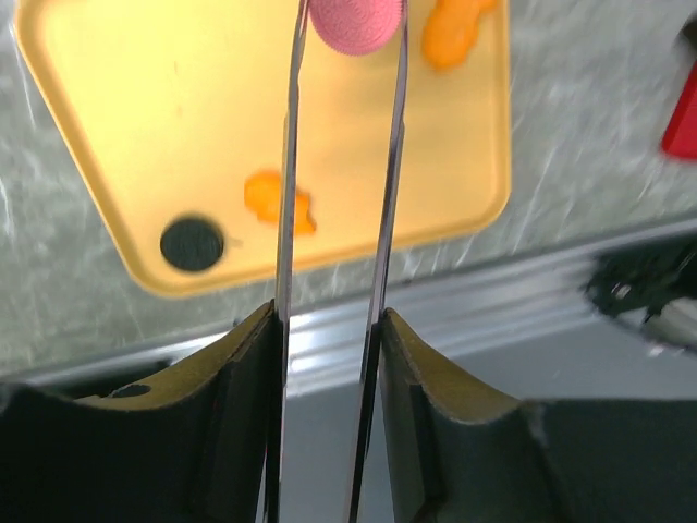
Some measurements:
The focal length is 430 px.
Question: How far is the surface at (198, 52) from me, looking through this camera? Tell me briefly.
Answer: The surface at (198, 52) sits 27.8cm from the camera.

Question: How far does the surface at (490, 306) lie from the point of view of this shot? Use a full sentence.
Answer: The range from the camera to the surface at (490, 306) is 40.2cm.

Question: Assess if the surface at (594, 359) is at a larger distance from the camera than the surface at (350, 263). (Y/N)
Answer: Y

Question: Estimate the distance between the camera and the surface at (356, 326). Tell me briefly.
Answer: The surface at (356, 326) is at a depth of 39.4cm.

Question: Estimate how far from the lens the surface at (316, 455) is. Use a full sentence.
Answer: The camera sees the surface at (316, 455) at a depth of 46.3cm.

